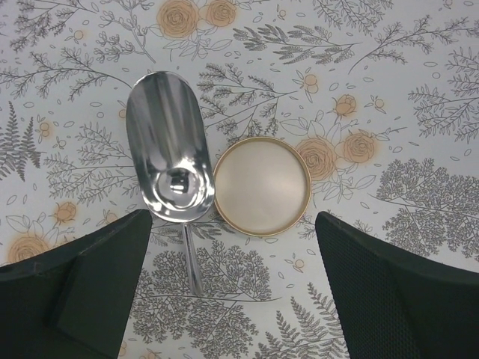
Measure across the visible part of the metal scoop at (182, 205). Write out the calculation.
Actual size: about 18.2 cm
Edges: (152, 73), (201, 288)
Apparent size = sqrt((201 - 152)^2 + (288 - 73)^2) = 221 px
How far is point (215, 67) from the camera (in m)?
0.269
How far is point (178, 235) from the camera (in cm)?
26.5
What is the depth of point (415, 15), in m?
0.259
